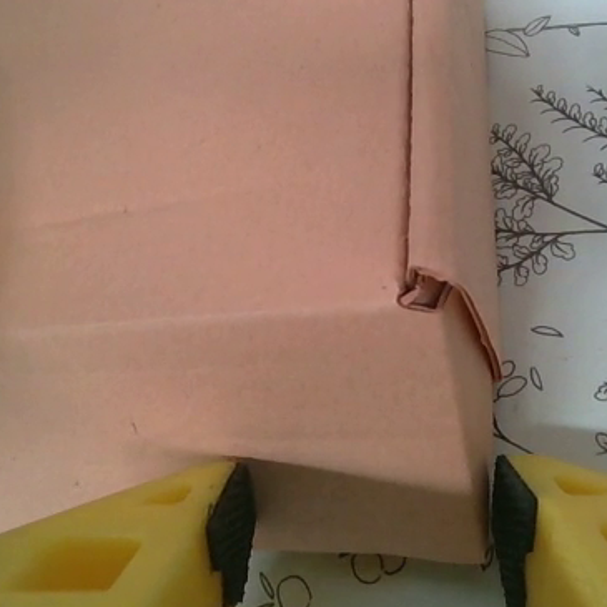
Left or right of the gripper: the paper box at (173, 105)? The paper box at (173, 105)? left.
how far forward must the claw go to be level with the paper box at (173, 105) Around 3.1 cm to go.
